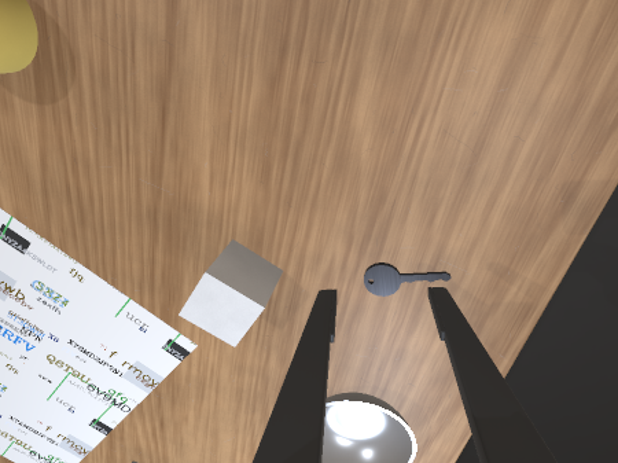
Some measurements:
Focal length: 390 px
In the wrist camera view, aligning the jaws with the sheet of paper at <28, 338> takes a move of 29 cm left and 13 cm down.
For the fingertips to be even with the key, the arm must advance 9 cm.
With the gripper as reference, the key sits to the right.
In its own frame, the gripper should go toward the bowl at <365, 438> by 0 cm left and 22 cm down.
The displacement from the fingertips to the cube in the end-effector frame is 9 cm left, 4 cm down and 6 cm forward.
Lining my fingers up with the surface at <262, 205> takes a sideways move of 7 cm left.
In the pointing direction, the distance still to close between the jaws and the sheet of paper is 12 cm.
